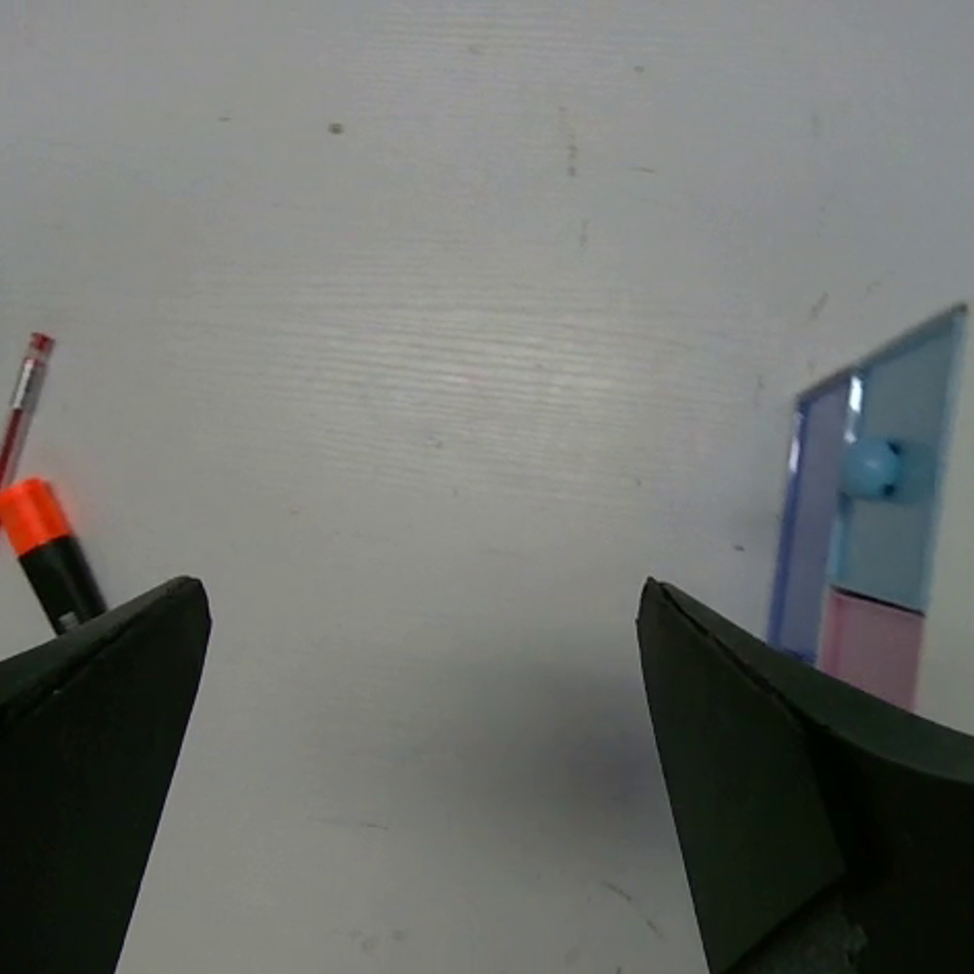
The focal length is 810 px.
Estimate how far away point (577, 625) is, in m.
0.363
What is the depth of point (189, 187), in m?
0.388
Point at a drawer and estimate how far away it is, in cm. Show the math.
Location: (902, 383)
Endpoints: (875, 598), (910, 335)
Size in pixels = sqrt((910 - 875)^2 + (598 - 335)^2) = 265 px
Actual size: about 7.5 cm
Distance = focal length * actual size / size in pixels = 810 * 7.5 / 265 = 22.9 cm
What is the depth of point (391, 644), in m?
0.374
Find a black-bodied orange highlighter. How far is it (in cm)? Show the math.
Location: (48, 549)
Endpoints: (24, 566), (76, 540)
Size in pixels = sqrt((76 - 24)^2 + (566 - 540)^2) = 58 px
Actual size: about 2.6 cm
Distance = focal length * actual size / size in pixels = 810 * 2.6 / 58 = 36.3 cm
